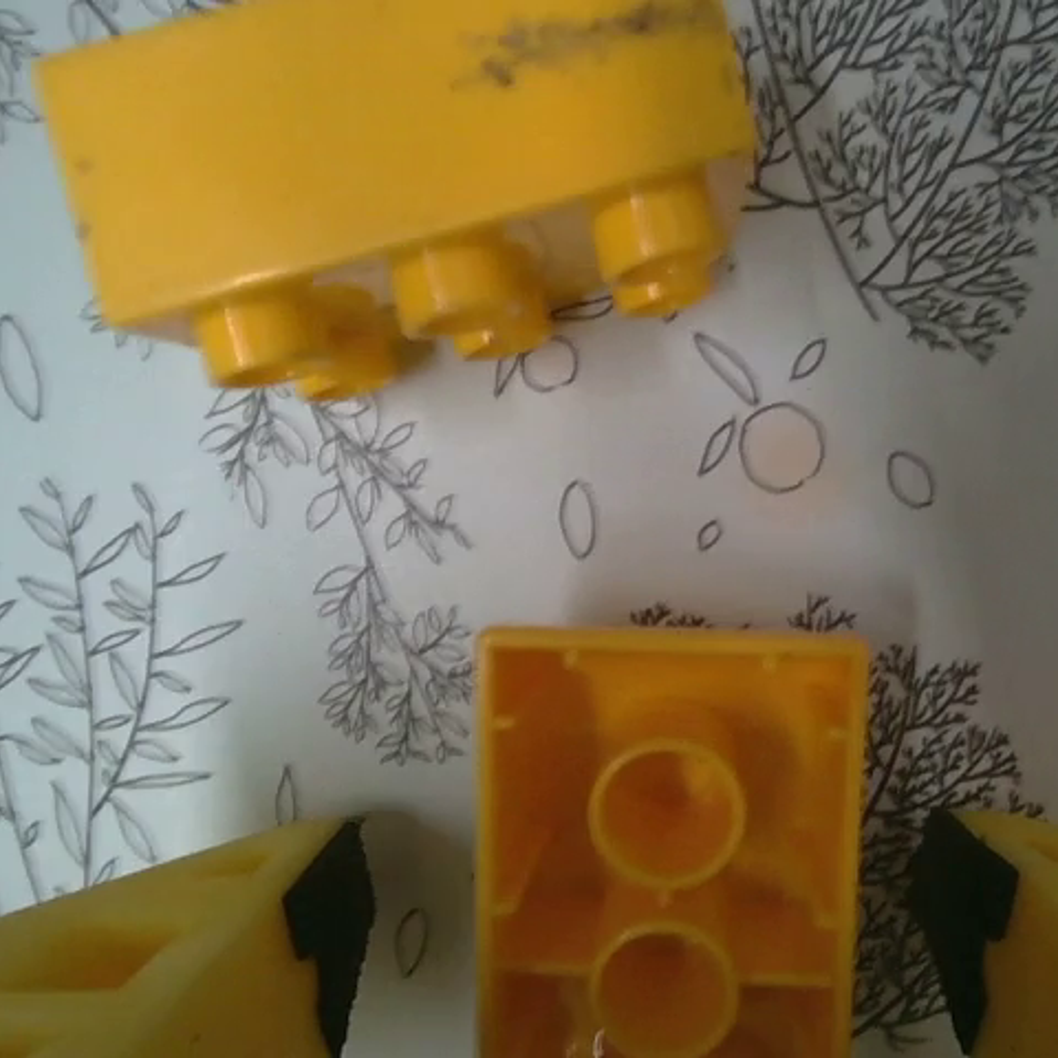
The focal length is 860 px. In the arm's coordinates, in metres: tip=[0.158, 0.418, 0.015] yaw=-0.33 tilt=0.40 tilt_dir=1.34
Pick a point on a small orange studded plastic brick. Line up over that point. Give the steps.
Small orange studded plastic brick: pixel (671, 770)
Spot straight below the gripper: (647, 856)
Offset right in the image ~ 0.003 m
Offset up in the image ~ 0.014 m
Image right, in the arm's axes = (cos(yaw), sin(yaw)) = (cos(-0.33), sin(-0.33)) = (0.946, -0.324)
Image up, in the arm's axes = (-sin(yaw), cos(yaw)) = (0.324, 0.946)
Move = offset right * image right + offset up * image up = 0.003 * (0.946, -0.324) + 0.014 * (0.324, 0.946) = (0.007, 0.012) m
New position = tip + move = (0.158, 0.418) + (0.007, 0.012) = (0.165, 0.430) m
Distance to move = sqrt(0.007**2 + 0.012**2) = 0.014 m
Lined up already (within 0.02 m)? 0.014 < 0.02, so yes
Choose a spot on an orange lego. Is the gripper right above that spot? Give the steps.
Orange lego: pixel (481, 164)
Spot straight below the gripper: (647, 856)
Offset right in the image ~ -0.010 m
Offset up in the image ~ 0.062 m
Image right, in the arm's axes = (cos(yaw), sin(yaw)) = (cos(-0.33), sin(-0.33)) = (0.946, -0.324)
Image up, in the arm's axes = (-sin(yaw), cos(yaw)) = (0.324, 0.946)
Move = offset right * image right + offset up * image up = -0.010 * (0.946, -0.324) + 0.062 * (0.324, 0.946) = (0.011, 0.062) m
New position = tip + move = (0.158, 0.418) + (0.011, 0.062) = (0.169, 0.480) m
Distance to move = sqrt(0.011**2 + 0.062**2) = 0.063 m
Lined up (within 0.02 m)? 0.063 >= 0.02, so no
